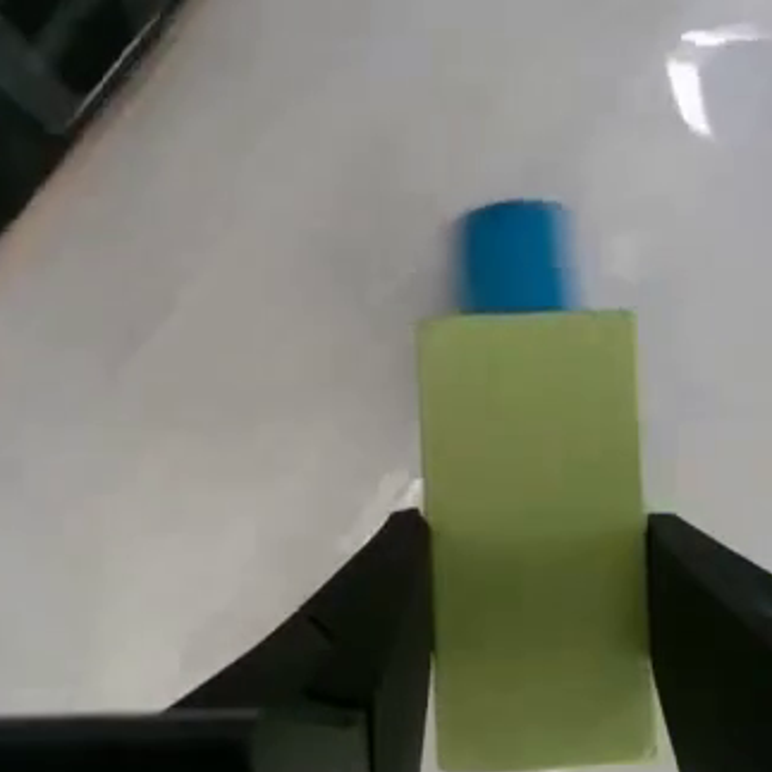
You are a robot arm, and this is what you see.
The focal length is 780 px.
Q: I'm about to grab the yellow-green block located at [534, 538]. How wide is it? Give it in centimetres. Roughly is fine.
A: 3 centimetres wide.
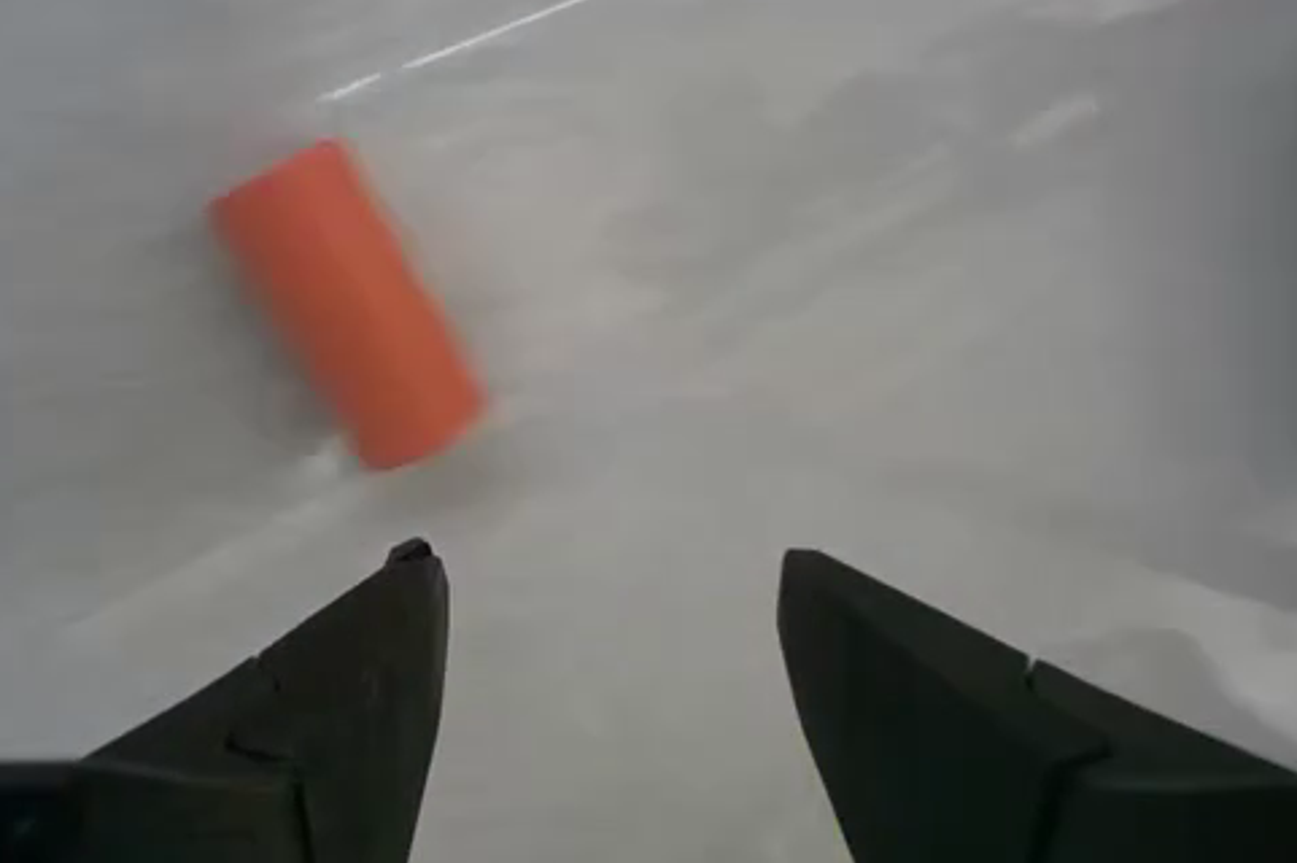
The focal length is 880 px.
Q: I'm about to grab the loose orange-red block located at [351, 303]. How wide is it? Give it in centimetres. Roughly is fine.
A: 3 centimetres wide.
